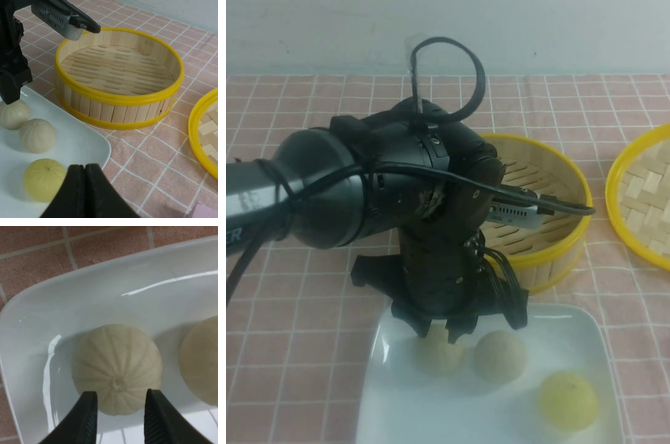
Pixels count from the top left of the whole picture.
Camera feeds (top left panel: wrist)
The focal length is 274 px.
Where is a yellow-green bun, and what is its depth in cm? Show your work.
Location: (44, 179)
Edges: (32, 198), (53, 159)
Size in pixels = sqrt((53 - 32)^2 + (198 - 159)^2) = 44 px
Physical size: about 5.3 cm
Distance from the camera = focal length * physical size / size in pixels = 274 * 5.3 / 44 = 33.0 cm
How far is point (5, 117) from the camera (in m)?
0.410
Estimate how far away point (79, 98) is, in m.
0.435
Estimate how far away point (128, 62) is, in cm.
54.0
